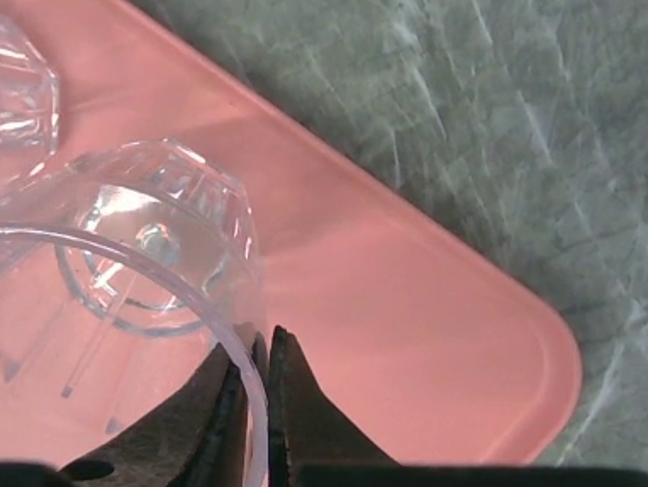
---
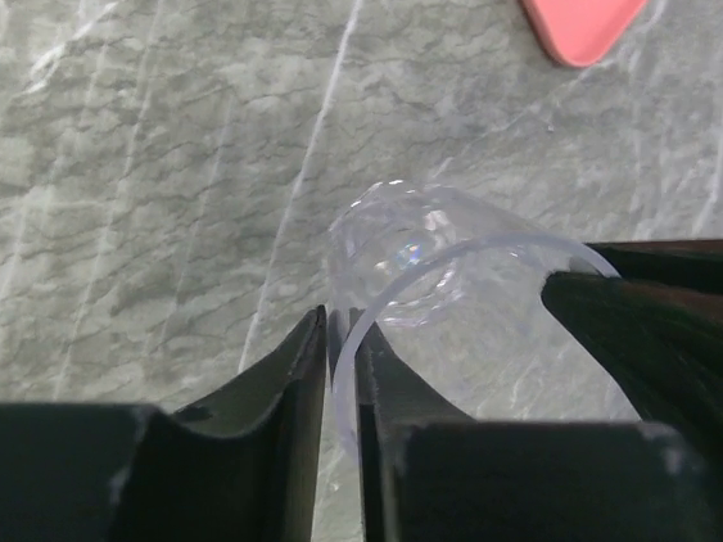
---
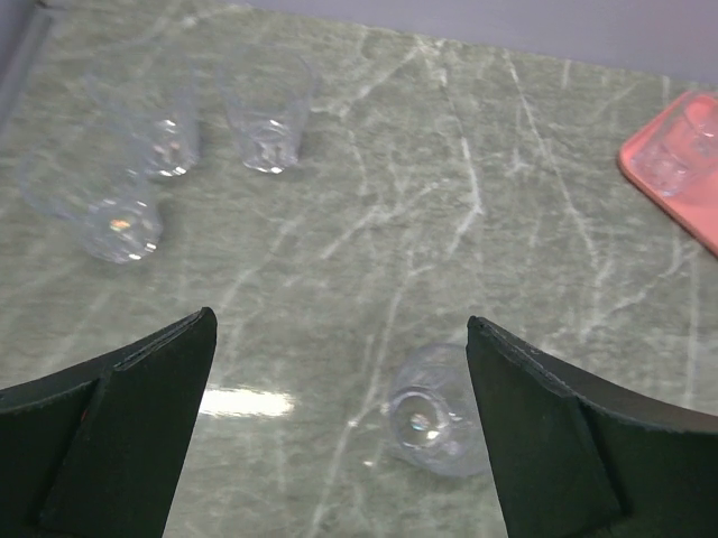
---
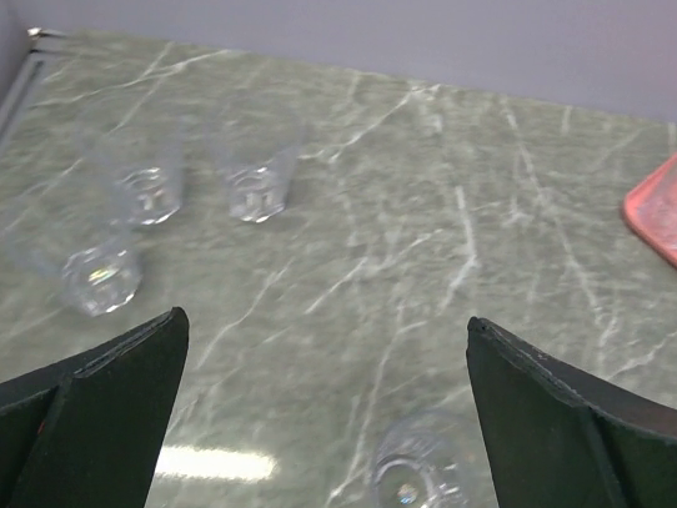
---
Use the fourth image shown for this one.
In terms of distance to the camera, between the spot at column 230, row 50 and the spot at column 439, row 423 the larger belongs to the spot at column 230, row 50.
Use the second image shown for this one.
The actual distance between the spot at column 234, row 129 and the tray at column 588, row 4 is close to 23.6 centimeters.
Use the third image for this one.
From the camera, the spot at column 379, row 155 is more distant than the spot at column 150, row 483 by 36.8 centimeters.
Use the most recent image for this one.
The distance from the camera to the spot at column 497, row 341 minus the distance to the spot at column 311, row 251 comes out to -34.8 centimeters.
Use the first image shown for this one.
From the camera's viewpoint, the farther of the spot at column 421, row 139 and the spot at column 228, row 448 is the spot at column 421, row 139.
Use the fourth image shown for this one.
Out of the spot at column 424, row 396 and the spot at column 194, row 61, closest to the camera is the spot at column 424, row 396.
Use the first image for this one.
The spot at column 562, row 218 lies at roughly 23.1 centimeters from the camera.
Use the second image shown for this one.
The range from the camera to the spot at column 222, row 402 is 8.1 centimeters.
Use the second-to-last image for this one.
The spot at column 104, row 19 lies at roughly 49.3 centimeters from the camera.
